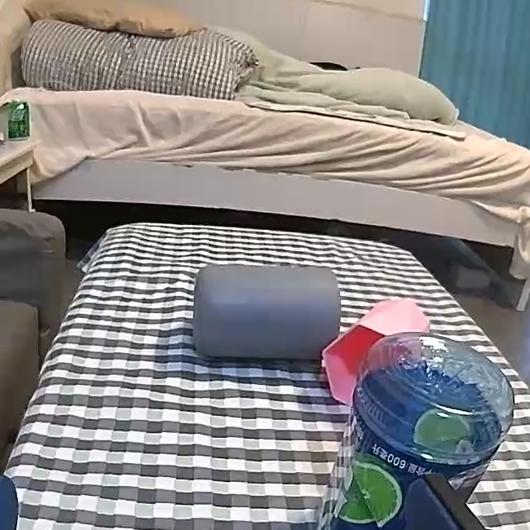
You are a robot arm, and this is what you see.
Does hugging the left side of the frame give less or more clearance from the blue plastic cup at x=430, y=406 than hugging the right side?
more
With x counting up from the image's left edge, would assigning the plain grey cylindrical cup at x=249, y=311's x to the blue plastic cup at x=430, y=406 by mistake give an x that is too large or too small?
too small
